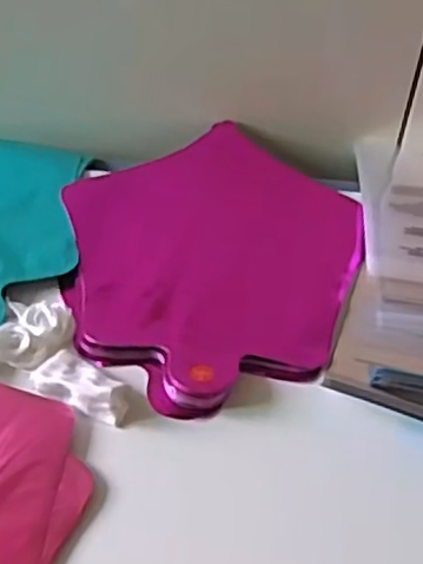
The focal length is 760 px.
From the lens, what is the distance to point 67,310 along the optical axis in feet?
1.696

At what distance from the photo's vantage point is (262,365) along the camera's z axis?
1.643 feet

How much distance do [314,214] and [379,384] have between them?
158 mm

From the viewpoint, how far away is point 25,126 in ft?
2.158

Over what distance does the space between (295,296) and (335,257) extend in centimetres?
5.1

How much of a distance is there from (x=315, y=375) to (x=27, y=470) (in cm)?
18.6

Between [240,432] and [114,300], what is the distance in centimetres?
12.7

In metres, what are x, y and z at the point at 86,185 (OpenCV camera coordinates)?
(-0.102, -0.078, 0.612)

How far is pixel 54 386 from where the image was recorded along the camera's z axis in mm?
474

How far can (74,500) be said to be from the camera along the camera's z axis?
43.6cm

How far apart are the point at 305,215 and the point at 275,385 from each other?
153mm

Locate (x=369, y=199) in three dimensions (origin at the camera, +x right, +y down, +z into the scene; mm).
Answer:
(126, -66, 602)

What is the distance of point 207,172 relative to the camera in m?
0.616

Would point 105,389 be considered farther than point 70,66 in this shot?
No

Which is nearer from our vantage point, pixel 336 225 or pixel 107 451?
pixel 107 451

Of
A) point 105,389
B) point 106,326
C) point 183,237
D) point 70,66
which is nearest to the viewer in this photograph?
point 105,389

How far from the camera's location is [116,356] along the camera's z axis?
0.501 meters

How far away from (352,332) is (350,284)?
0.051 m

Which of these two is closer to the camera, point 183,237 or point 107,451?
point 107,451

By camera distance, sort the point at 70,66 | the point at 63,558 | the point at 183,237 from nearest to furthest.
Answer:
the point at 63,558 → the point at 183,237 → the point at 70,66

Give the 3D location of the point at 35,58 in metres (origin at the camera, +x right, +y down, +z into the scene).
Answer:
(-0.153, -0.194, 0.641)

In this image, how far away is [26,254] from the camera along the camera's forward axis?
0.553 m

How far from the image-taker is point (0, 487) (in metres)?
0.434
